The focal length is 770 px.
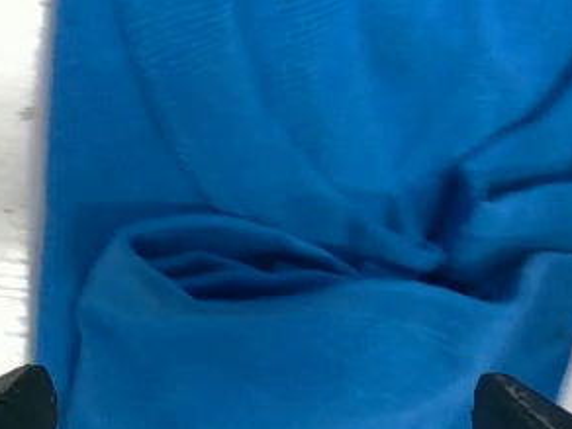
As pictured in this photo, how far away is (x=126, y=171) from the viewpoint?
0.567 ft

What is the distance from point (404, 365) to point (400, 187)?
48mm

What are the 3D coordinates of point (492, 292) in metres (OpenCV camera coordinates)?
(0.060, 0.023, 0.221)

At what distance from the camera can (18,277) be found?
173 mm

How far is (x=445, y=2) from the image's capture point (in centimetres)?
19.8

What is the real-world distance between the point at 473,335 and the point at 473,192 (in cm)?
3.9

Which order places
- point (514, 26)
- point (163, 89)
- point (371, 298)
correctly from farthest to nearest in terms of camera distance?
point (514, 26) > point (371, 298) > point (163, 89)

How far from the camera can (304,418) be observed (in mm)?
191

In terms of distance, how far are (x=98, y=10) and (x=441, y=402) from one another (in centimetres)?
13.4

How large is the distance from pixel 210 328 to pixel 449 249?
0.07m

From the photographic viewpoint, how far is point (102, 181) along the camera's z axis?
17.1 cm

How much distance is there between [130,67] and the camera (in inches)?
6.51

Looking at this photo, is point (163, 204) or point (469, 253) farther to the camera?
point (469, 253)

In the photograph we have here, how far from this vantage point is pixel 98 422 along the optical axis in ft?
0.59

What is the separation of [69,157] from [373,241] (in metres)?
0.08

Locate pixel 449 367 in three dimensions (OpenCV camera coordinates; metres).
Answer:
(0.044, 0.041, 0.204)

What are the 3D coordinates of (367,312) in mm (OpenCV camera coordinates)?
(20, 24, 188)

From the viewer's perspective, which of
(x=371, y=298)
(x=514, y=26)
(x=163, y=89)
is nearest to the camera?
(x=163, y=89)

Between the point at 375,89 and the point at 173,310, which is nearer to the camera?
the point at 173,310

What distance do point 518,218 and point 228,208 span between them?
0.283 ft

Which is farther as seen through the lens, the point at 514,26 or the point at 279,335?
the point at 514,26

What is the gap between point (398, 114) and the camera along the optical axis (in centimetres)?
20.4

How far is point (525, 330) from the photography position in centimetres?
24.2
